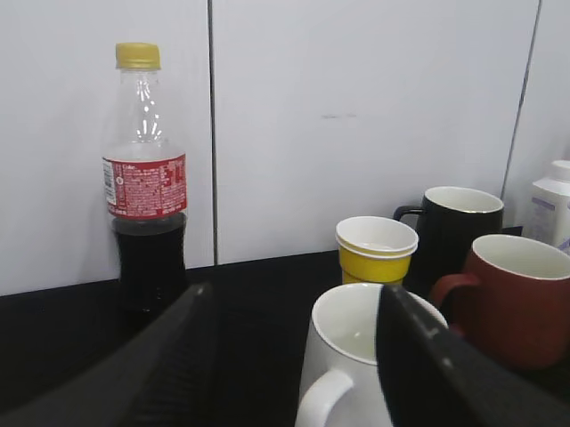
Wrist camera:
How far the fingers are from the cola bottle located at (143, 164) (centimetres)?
23.9 centimetres
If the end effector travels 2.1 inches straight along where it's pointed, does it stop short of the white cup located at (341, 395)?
yes
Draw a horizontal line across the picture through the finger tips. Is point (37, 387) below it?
yes
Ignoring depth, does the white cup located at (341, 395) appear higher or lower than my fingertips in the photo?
lower
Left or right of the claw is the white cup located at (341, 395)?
right
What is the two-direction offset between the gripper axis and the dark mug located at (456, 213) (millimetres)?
right 167 millimetres; down 97 millimetres
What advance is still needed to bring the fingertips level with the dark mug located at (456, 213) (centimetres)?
30.9 centimetres
